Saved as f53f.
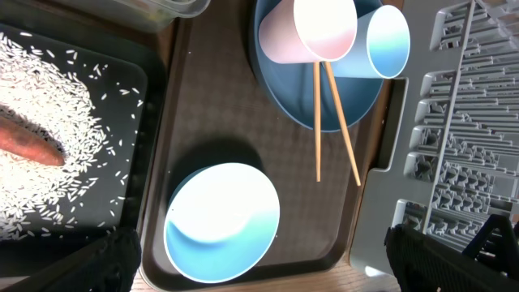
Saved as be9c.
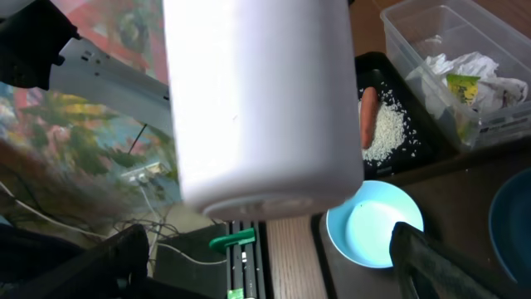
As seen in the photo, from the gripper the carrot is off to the right.
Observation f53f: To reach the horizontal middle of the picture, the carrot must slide right.
